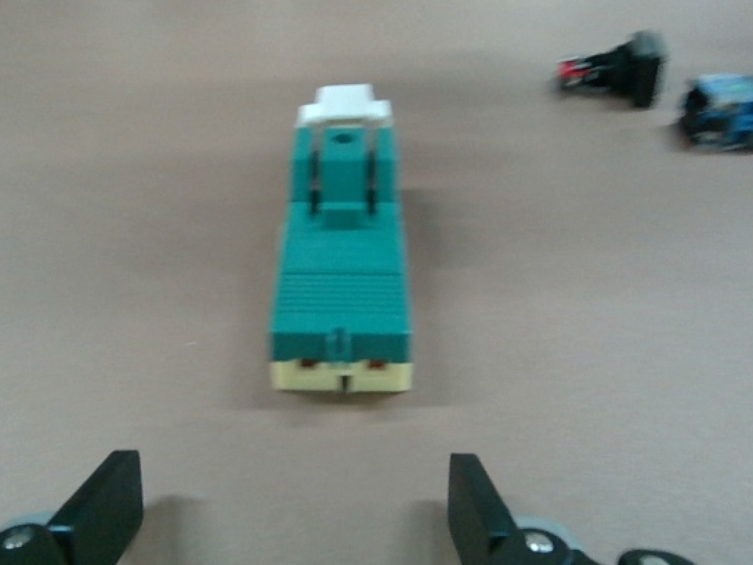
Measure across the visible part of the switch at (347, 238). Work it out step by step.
Actual size ≈ 4.4 cm
Endpoints: (282, 238), (404, 238)
Size in pixels = 404 - 282 = 122 px
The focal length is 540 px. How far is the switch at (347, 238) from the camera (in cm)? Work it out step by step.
Depth = focal length · actual size / size in pixels = 540 · 4.4 / 122 = 19.5 cm
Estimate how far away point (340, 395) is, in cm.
17.9
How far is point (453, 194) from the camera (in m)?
0.271
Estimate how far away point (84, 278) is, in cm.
22.8
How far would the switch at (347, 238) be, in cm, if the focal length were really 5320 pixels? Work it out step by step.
Depth = focal length · actual size / size in pixels = 5320 · 4.4 / 122 = 191.9 cm
